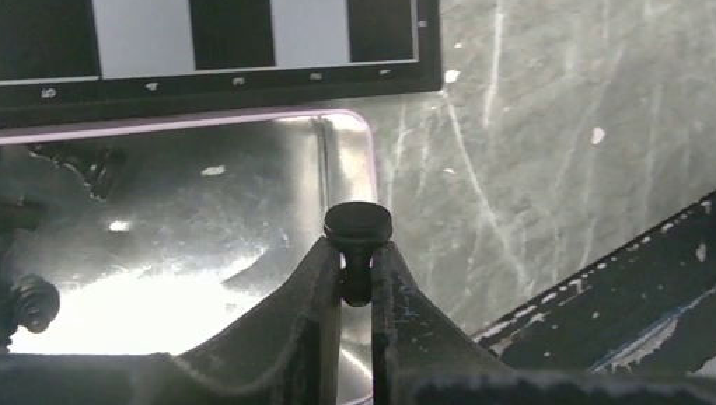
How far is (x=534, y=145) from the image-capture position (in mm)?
321

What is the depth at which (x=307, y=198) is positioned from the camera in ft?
0.877

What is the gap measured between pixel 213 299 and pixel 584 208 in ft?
0.699

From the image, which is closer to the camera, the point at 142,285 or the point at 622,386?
the point at 622,386

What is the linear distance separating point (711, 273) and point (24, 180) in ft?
1.342

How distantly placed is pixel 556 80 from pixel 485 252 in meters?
0.101

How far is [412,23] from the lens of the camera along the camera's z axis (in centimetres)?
25.9

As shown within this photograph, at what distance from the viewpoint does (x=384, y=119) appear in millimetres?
280

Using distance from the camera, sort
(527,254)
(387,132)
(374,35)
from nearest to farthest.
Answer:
1. (374,35)
2. (387,132)
3. (527,254)

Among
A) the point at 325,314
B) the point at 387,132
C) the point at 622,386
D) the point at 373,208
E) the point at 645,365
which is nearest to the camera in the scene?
the point at 622,386

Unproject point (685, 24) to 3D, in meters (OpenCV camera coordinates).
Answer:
(0.203, -0.110, 0.358)

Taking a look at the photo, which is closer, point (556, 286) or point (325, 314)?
point (325, 314)

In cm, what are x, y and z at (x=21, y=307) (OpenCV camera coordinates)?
(-11.8, 3.7, 21.9)

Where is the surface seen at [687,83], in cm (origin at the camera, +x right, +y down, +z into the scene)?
(20.7, -7.5, 36.7)

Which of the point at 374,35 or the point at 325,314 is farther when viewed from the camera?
the point at 374,35

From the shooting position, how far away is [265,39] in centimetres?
23.4

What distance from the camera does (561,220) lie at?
1.107ft

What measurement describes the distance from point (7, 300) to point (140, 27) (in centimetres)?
10.6

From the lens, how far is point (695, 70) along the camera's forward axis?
369 mm

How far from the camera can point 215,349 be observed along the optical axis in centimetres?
8.2

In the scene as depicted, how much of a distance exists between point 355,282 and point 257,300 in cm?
15.9

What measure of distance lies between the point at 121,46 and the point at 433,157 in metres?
0.149

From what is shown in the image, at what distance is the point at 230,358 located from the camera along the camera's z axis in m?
0.077
